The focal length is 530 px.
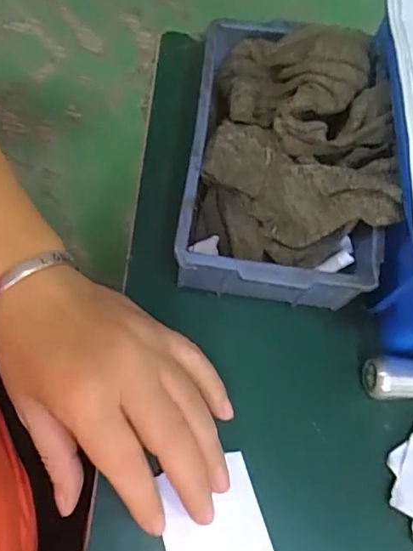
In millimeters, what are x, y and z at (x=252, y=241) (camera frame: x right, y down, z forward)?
(23, -17, 282)

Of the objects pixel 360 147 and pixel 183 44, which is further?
pixel 183 44

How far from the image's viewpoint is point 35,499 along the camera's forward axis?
0.317 meters

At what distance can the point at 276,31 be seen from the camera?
0.972ft

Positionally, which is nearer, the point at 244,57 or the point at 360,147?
the point at 360,147

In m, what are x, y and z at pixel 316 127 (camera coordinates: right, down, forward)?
(0.052, -0.072, 0.273)

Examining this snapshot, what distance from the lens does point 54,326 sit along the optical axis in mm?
237

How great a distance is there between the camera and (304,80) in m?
0.281

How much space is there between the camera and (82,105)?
1.215 m

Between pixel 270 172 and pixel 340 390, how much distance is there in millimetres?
119

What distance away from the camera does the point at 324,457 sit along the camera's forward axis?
27.1 centimetres

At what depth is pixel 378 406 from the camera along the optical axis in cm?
28.4

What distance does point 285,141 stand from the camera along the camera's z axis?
281 mm

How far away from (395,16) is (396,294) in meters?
0.128

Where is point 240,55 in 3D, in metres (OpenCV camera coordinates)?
(0.017, -0.120, 0.306)

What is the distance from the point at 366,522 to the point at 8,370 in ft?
0.621

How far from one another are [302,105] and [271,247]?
0.070m

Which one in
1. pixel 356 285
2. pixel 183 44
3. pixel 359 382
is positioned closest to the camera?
pixel 356 285

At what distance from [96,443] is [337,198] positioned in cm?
15.6

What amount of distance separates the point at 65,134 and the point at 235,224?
101.3 cm

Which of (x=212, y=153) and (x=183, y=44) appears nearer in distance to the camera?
(x=212, y=153)

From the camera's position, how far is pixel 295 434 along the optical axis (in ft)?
0.895

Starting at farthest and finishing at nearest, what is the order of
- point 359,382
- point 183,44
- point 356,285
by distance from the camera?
point 183,44 > point 359,382 > point 356,285
